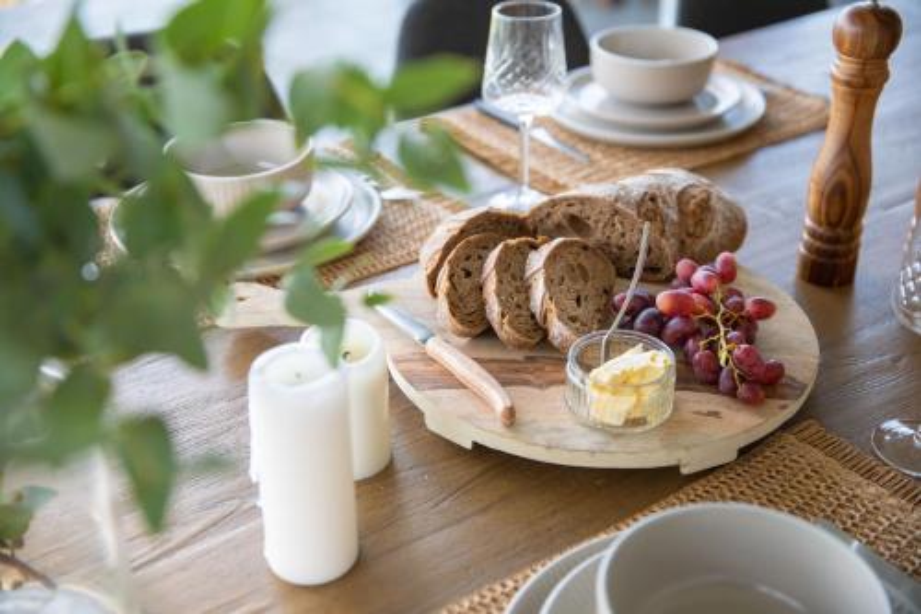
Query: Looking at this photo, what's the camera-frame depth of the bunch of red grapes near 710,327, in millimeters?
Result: Roughly 1483 millimeters from the viewpoint.
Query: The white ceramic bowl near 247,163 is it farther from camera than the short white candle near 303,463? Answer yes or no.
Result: yes
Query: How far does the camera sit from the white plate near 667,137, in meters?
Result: I'd estimate 1.939 meters.
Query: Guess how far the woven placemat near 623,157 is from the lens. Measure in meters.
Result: It's roughly 1.911 meters from the lens.
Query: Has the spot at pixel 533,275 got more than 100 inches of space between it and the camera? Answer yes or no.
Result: no
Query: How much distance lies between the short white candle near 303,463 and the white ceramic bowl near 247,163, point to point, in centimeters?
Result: Around 55.5 centimeters.
